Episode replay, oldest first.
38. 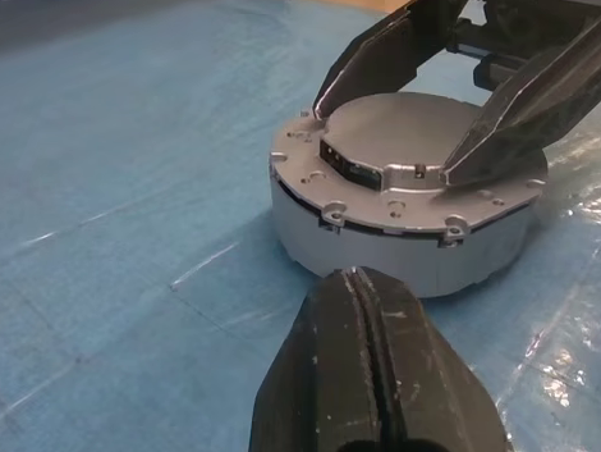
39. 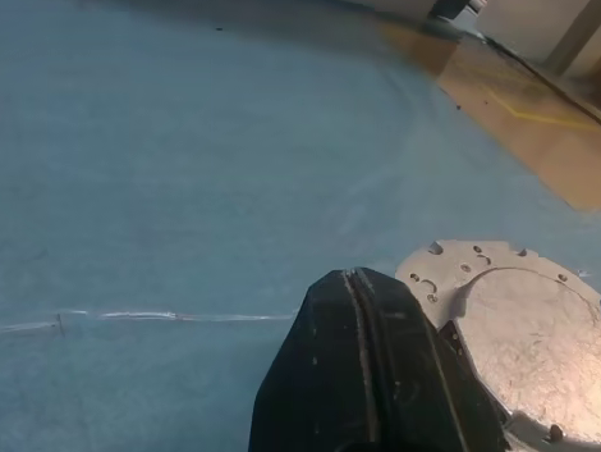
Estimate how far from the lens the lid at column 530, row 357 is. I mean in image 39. 4.2 in
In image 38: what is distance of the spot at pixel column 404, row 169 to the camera 6.2 in
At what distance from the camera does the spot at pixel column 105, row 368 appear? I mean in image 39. 5.9 in
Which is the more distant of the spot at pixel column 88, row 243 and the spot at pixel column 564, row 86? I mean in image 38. the spot at pixel column 88, row 243
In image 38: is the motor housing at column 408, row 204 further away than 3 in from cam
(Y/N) Y
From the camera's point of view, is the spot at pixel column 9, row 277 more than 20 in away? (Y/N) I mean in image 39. N
